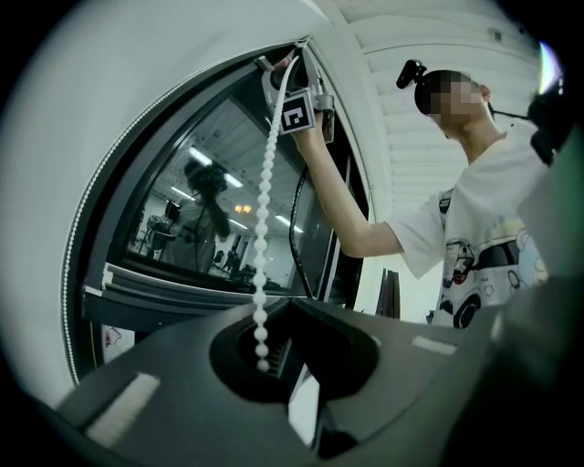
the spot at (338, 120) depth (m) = 0.9
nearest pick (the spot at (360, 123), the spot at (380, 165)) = spot at (360, 123)
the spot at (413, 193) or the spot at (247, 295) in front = spot at (247, 295)
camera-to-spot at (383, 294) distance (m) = 2.4
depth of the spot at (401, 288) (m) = 2.3
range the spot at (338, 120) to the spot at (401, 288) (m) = 3.1
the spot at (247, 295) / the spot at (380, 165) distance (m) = 1.8
